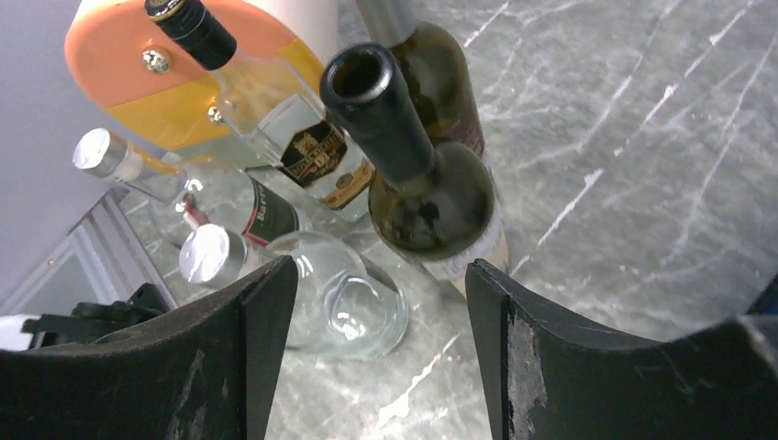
If the image is cropped to the columns between its left edge and the silver cap at column 212, row 257's center, is the wine bottle at column 430, row 201's center inside the crop?
=> no
Relative to the silver cap at column 212, row 257, is a leftward gripper move in the camera view a move toward or away from it?
=> toward
